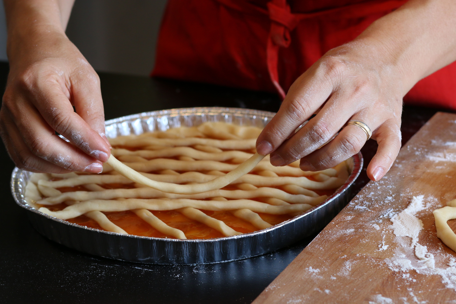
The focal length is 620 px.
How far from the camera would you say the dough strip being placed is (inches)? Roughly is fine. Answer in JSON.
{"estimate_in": 20}
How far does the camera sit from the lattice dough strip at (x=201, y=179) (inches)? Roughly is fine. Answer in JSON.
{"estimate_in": 22}
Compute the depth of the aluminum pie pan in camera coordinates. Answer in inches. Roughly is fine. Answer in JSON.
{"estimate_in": 17}
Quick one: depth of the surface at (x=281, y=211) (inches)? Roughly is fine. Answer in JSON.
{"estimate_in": 20}
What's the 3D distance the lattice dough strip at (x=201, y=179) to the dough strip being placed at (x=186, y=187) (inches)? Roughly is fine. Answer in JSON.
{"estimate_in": 2}
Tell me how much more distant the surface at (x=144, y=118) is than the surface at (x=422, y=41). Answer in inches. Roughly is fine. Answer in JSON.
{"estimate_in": 7}
